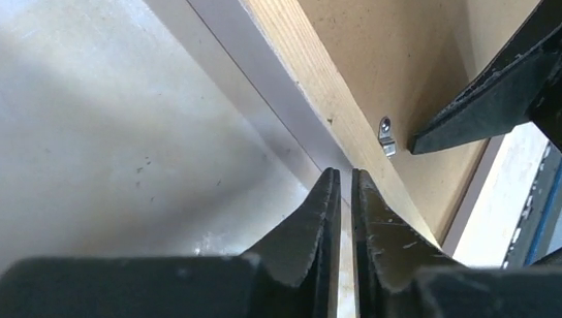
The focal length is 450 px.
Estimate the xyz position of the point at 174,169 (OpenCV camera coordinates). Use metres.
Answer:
(-0.029, 0.003, 0.128)

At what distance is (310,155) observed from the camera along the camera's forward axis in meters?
0.162

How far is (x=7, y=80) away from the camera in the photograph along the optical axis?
97mm

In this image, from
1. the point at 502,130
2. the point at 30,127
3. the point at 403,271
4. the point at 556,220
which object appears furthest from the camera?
the point at 556,220

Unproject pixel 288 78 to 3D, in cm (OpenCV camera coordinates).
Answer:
(0.2, -2.2, 12.4)

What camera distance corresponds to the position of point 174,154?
5.00 inches

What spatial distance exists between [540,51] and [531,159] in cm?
23.9

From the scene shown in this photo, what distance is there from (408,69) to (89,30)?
0.405 ft

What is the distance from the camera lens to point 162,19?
11.5 cm

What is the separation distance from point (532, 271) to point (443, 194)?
212 mm

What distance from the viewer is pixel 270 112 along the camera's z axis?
147 mm

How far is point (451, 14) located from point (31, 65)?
0.559ft

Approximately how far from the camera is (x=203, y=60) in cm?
12.6

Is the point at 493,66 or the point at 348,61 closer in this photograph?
the point at 348,61

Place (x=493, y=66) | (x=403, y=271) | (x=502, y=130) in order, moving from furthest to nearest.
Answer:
(x=502, y=130) > (x=493, y=66) > (x=403, y=271)

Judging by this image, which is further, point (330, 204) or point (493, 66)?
point (493, 66)

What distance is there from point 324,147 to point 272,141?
0.018 meters

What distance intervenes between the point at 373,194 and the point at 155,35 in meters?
0.069

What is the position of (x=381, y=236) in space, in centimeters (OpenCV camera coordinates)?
(2.0, 1.6, 8.9)

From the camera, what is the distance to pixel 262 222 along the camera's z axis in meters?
0.157

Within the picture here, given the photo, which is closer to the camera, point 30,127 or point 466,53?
point 30,127

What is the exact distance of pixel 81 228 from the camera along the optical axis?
0.115 meters

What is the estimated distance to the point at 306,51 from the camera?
0.403ft
